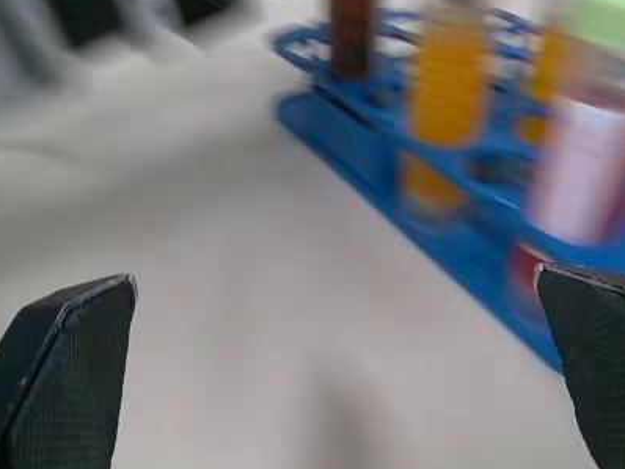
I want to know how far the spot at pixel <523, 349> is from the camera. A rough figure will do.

Approximately 22 cm

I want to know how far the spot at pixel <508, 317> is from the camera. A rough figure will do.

Approximately 22 cm

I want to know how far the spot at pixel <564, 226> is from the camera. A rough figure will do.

Approximately 19 cm

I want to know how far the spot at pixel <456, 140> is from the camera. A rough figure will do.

Approximately 24 cm

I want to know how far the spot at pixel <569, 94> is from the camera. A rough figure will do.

Approximately 18 cm

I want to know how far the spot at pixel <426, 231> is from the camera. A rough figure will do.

Approximately 27 cm

